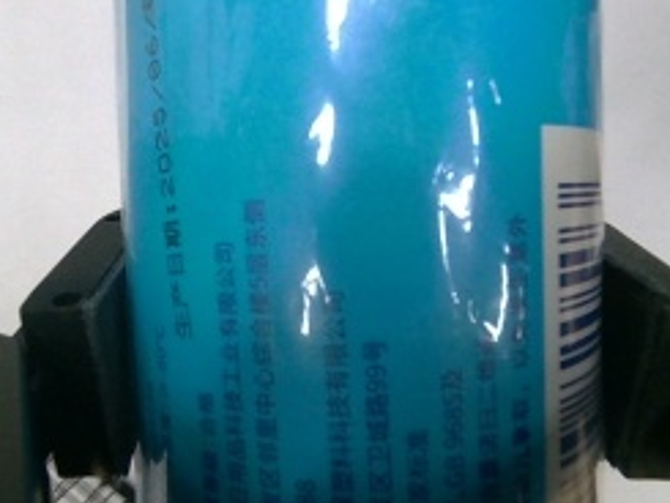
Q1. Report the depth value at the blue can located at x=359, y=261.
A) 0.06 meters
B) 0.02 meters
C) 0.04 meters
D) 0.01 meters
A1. A)

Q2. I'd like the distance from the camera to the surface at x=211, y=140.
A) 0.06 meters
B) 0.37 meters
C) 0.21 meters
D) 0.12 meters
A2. A)

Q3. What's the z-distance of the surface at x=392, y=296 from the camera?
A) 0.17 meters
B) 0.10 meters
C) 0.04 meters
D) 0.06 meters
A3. D)

